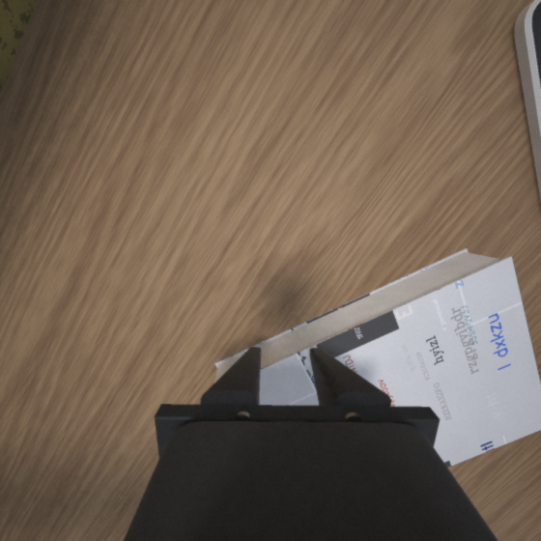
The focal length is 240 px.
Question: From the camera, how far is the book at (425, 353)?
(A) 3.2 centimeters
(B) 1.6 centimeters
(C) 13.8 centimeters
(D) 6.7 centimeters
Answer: C

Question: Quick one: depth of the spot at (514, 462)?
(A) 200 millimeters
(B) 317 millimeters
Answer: A

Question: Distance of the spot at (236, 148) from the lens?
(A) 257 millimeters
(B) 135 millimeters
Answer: B

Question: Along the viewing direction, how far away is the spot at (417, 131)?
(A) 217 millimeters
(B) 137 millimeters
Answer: B

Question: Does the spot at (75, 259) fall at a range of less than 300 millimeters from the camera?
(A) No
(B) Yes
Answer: B

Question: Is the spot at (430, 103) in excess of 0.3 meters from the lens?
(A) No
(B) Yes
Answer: A

